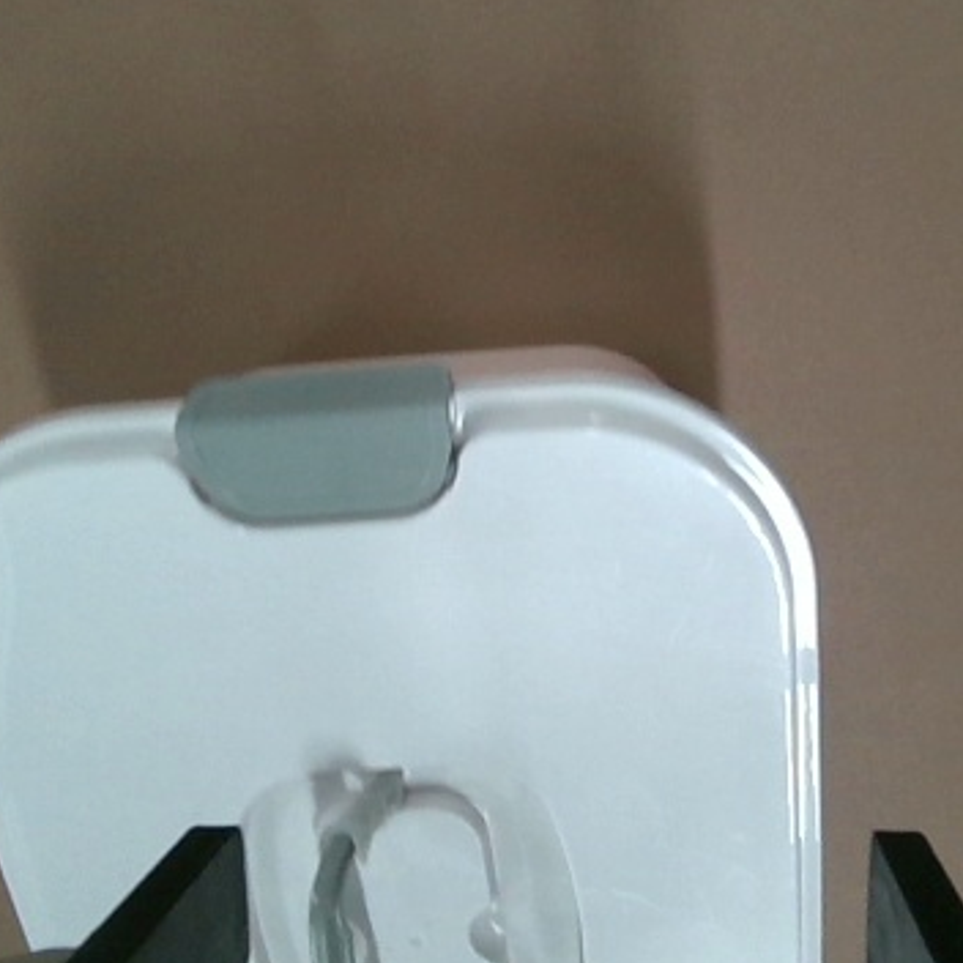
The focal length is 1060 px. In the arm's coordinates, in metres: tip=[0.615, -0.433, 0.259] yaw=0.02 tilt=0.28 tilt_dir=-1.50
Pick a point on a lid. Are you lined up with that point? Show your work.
Lid: at (564, 638)
Going straight down, the gripper lands at: (574, 584)
Offset right in the picture ≈ -0.003 m
Offset up in the picture ≈ -0.015 m
Picture right, in the arm's axes = (cos(yaw), sin(yaw)) = (cos(0.02), sin(0.02)) = (1.000, 0.020)
Picture up, in the arm's axes = (-sin(yaw), cos(yaw)) = (-0.020, 1.000)
Move = offset right × picture right + offset up × picture up = -0.003 × (1.000, 0.020) + (-0.015) × (-0.020, 1.000) = (-0.003, -0.015) m
Goal = tip + move = (0.615, -0.433) + (-0.003, -0.015) = (0.612, -0.448) m
Distance to move = √((-0.003)² + (-0.015)²) = 0.015 m
Lined up (within 0.02 m)? 0.015 < 0.02, so yes
